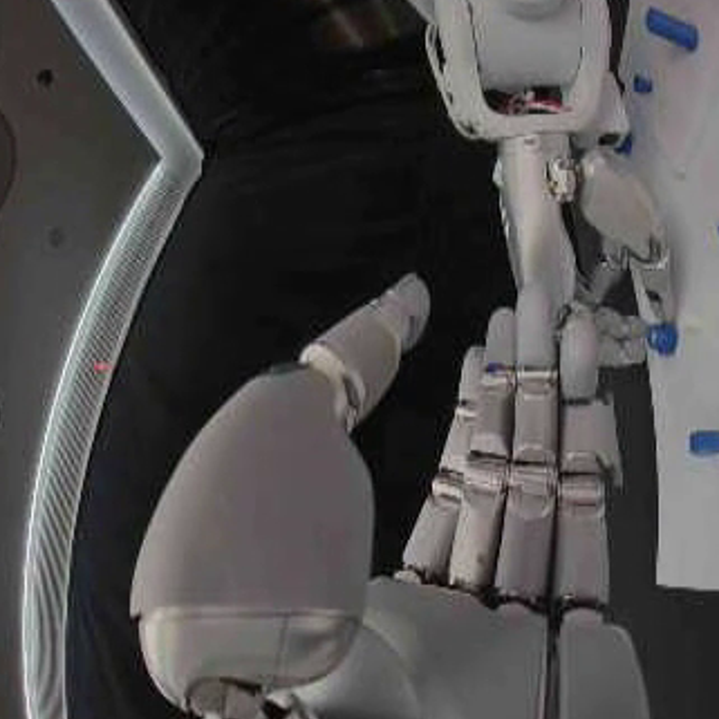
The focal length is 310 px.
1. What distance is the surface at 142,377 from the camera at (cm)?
about 102.4 cm
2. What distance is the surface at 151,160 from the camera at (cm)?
about 122.1 cm
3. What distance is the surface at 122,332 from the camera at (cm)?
about 114.6 cm
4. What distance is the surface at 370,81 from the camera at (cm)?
about 114.4 cm
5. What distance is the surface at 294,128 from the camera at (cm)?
about 131.2 cm
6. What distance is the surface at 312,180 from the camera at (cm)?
about 109.0 cm
